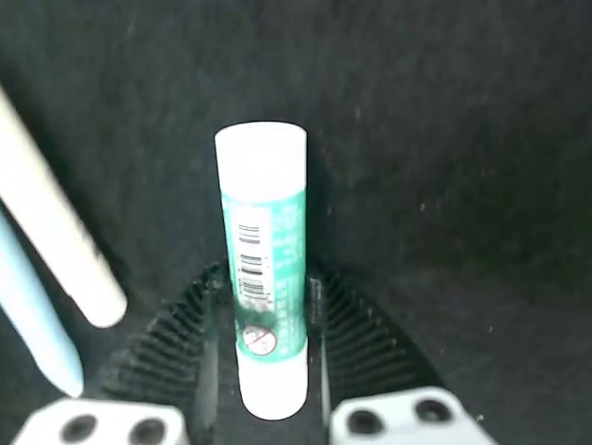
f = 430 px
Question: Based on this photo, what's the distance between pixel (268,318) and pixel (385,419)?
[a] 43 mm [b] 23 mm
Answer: [a]

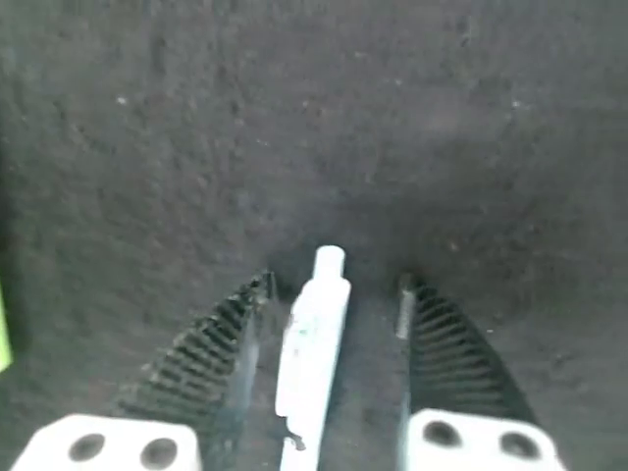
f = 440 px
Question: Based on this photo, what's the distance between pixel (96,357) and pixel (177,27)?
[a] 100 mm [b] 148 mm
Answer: [a]

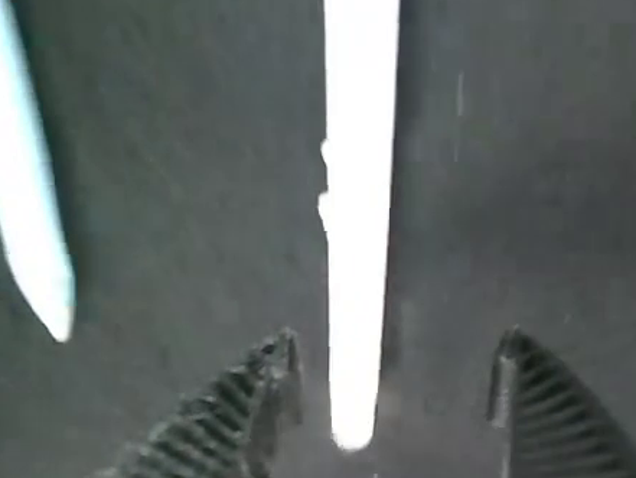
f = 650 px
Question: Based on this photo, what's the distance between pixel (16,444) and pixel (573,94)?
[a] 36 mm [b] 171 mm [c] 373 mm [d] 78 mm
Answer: [b]

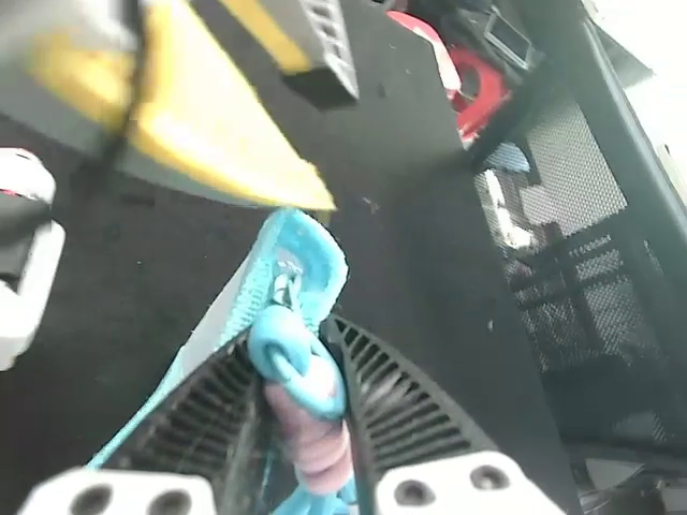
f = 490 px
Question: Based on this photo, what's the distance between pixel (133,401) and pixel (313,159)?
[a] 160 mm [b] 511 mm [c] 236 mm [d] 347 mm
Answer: [c]

